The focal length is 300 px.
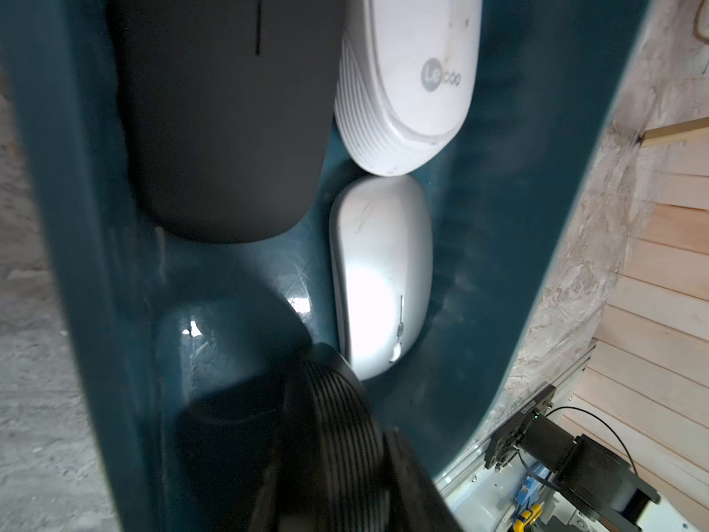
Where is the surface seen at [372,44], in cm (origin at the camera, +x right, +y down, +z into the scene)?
(0.5, -6.0, 8.8)

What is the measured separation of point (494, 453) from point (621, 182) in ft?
1.244

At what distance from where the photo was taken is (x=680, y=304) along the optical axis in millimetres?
587

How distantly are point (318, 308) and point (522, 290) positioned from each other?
0.089 metres

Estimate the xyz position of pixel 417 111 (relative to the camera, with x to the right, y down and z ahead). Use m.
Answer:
(0.020, -0.048, 0.101)

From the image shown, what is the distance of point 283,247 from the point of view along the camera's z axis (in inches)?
4.62

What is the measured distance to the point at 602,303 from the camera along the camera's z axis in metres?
0.584

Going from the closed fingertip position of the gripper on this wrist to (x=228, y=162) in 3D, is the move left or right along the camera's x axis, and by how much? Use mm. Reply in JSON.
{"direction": "left", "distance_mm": 28}

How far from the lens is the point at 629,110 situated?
312 millimetres

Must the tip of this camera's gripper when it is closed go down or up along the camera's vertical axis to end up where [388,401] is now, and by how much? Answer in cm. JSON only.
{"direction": "down", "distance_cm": 2.2}

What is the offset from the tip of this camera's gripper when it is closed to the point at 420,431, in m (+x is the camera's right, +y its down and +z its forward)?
(0.041, 0.031, 0.067)

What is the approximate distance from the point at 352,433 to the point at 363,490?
1.1cm

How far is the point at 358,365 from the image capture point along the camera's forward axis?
0.147 meters

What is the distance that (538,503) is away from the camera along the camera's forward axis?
77.1cm

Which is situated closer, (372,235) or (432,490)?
(432,490)

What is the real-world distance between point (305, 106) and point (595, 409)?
3.011 feet

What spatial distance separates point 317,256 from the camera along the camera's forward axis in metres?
0.128

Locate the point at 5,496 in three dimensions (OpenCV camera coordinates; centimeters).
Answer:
(-12.2, 7.5, 9.4)

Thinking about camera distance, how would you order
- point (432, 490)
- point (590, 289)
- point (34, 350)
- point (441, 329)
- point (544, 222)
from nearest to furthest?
1. point (432, 490)
2. point (34, 350)
3. point (544, 222)
4. point (441, 329)
5. point (590, 289)

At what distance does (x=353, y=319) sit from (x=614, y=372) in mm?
803

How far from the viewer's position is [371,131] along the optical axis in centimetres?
10.0

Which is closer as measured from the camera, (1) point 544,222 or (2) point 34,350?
(2) point 34,350

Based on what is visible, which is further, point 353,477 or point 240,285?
point 240,285

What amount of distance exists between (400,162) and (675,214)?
2.356ft

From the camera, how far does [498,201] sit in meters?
0.135

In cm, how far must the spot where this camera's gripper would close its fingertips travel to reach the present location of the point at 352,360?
5.1

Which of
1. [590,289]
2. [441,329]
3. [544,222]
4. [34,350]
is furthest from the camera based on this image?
[590,289]
